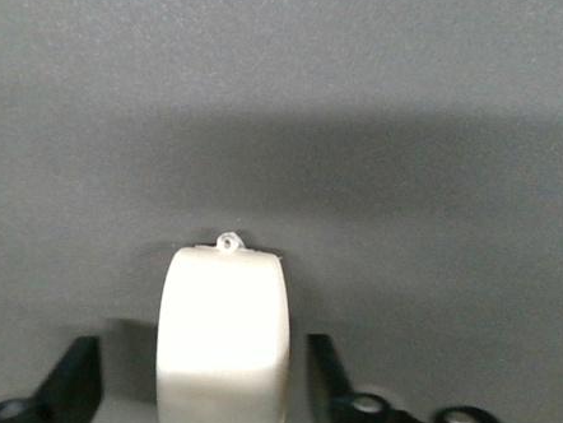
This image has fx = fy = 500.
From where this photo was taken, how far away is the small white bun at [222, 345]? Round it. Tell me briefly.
5 inches.
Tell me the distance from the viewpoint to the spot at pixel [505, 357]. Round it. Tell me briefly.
7 inches, roughly.
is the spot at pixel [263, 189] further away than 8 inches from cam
No
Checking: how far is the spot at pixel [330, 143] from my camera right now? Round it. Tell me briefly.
Roughly 6 inches from the viewpoint.
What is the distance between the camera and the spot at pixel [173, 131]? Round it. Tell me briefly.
Depth: 6 inches.
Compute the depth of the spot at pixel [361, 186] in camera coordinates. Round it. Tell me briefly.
That's 6 inches.
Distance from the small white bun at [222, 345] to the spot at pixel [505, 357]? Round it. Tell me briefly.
That's roughly 4 inches.
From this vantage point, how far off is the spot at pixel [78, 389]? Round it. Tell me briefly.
Estimated at 5 inches.
